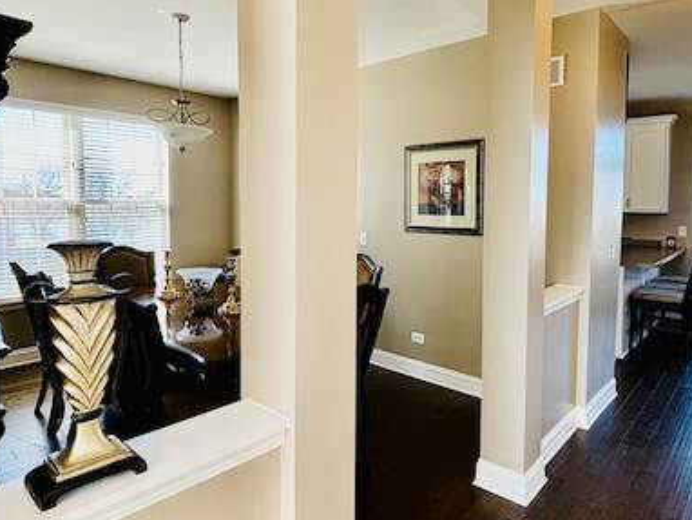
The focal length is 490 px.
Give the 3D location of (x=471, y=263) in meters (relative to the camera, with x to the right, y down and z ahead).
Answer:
(0.98, 0.02, 3.80)

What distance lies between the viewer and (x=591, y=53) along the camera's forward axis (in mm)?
3076

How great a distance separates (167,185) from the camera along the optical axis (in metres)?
5.31

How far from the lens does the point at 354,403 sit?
1.42m

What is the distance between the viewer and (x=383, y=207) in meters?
4.39

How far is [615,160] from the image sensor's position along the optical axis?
3493mm

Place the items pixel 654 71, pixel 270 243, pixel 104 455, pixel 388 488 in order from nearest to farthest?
pixel 104 455, pixel 270 243, pixel 388 488, pixel 654 71

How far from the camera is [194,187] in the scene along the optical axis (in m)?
5.52

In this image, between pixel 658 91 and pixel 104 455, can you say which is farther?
pixel 658 91

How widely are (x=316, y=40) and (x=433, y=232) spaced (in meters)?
2.96

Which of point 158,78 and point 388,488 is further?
point 158,78

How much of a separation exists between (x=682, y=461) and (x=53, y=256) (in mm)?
5186

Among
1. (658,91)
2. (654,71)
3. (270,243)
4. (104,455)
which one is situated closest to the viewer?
(104,455)

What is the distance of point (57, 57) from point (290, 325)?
4222 millimetres

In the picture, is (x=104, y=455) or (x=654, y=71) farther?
(x=654, y=71)

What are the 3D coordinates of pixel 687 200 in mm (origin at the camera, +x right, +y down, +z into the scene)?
(4100, -734, 5771)

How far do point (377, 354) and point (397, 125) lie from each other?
2.07 m

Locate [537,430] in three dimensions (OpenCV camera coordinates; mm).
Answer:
(1005, 882, 2613)

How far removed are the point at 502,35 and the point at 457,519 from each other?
2355mm

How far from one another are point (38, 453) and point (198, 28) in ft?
9.71

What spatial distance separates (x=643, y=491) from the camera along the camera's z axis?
2.58 meters

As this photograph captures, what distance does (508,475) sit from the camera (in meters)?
2.55

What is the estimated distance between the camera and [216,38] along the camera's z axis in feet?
12.1
